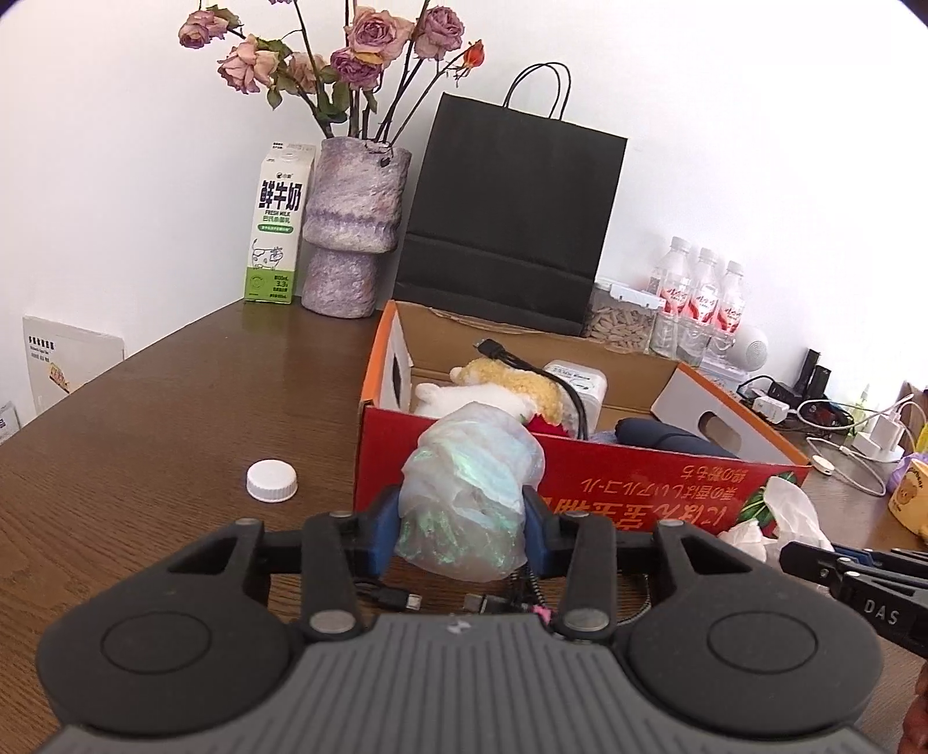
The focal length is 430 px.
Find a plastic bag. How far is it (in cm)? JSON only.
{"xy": [462, 508], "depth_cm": 12.5}
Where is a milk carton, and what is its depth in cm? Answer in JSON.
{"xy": [275, 226], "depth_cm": 53.2}
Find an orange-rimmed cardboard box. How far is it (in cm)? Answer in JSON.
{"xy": [636, 485], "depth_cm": 22.7}
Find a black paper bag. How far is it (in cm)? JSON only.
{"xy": [510, 213], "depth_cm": 51.9}
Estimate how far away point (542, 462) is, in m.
0.16
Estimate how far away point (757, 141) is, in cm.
54.8
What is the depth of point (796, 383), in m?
0.72
